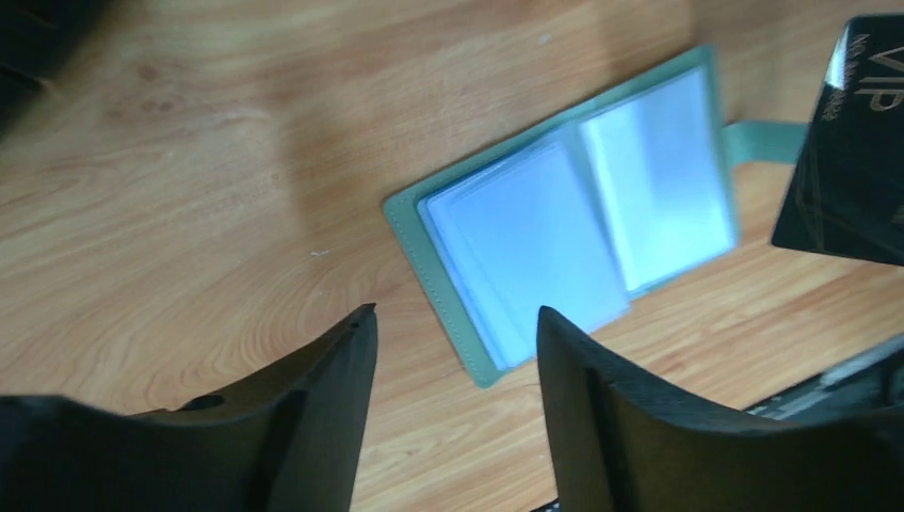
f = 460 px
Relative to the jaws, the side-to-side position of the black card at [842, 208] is 12.7 cm right.
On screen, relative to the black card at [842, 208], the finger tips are lower.
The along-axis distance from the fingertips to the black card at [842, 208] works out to 2.8 cm.
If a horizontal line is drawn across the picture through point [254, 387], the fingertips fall above it.
